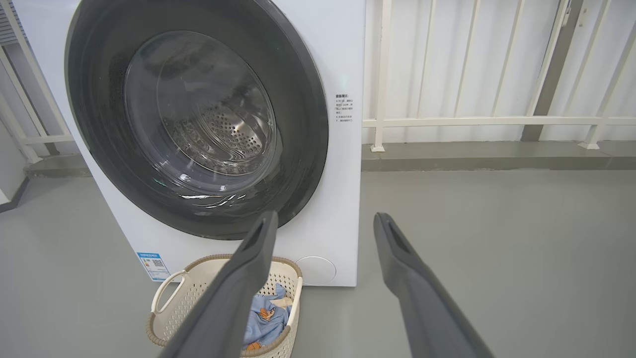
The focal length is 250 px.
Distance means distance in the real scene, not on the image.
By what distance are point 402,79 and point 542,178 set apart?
0.776 meters

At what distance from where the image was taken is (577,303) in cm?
55.7

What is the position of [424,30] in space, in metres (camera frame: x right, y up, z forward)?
(0.475, 0.653, 1.088)

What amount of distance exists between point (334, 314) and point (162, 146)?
533 millimetres

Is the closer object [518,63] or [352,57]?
[352,57]

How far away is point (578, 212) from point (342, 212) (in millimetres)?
948

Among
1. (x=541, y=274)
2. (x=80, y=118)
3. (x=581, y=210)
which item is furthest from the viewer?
(x=581, y=210)

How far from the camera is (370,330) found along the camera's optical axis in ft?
1.787

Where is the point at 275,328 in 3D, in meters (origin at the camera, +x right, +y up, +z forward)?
(-0.082, -0.295, 0.479)

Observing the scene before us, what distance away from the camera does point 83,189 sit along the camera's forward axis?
1259 mm

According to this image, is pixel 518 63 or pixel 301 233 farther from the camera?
pixel 518 63

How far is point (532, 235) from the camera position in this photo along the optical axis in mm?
773

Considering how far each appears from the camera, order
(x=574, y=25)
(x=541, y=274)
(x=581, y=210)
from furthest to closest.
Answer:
(x=574, y=25)
(x=581, y=210)
(x=541, y=274)

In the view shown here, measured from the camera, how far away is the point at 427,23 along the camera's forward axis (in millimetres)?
1074

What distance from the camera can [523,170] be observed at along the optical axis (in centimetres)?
115.9

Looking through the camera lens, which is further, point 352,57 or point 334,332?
point 334,332

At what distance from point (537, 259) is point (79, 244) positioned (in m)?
1.499

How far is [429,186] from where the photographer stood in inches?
43.10

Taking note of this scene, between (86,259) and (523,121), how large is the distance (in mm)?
1921

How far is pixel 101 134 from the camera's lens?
45.6 centimetres

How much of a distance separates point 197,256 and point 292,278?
249 mm

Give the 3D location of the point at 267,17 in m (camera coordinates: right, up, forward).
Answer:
(-0.069, 0.224, 0.344)

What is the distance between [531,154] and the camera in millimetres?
1170
